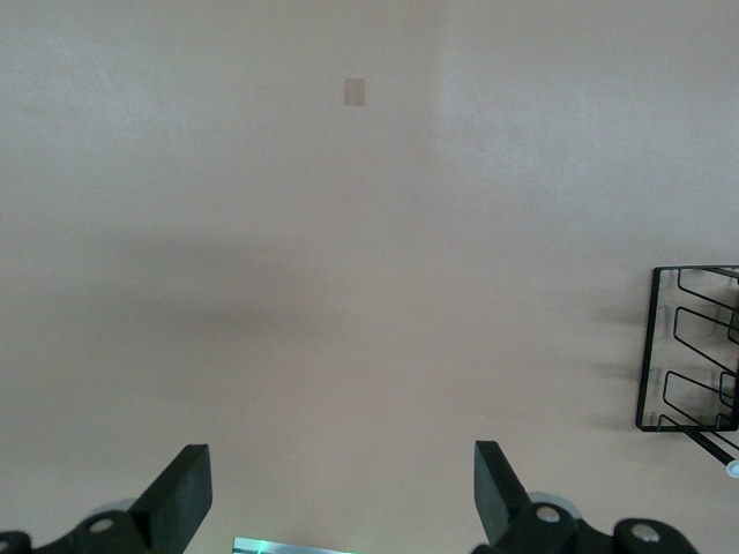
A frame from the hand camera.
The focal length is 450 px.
The picture puts the spot at pixel (x=129, y=247) at a depth of 565 millimeters.
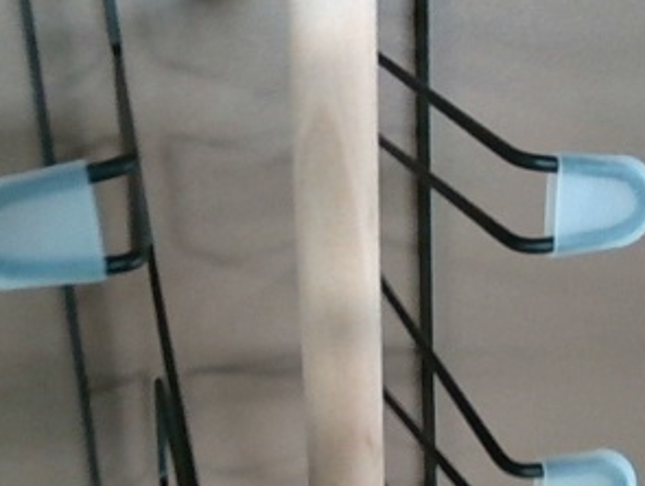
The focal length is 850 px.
The picture puts the spot at pixel (x=466, y=382) at a depth of 342 millimeters.
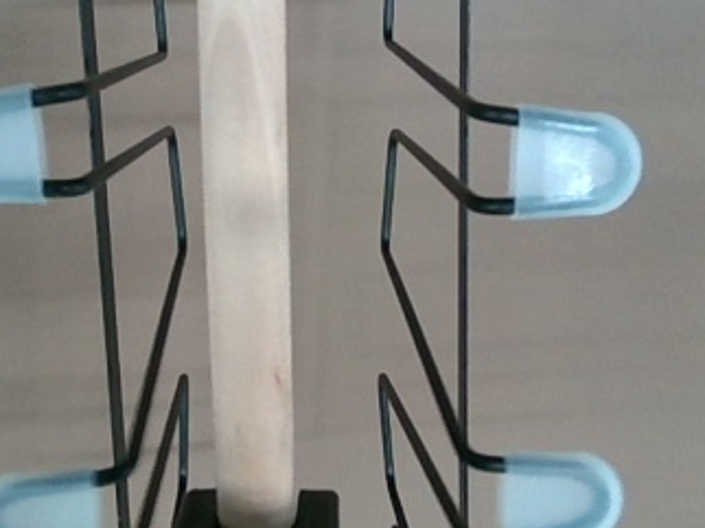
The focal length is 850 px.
The picture puts the spot at pixel (x=406, y=487) at a depth of 511 millimeters.
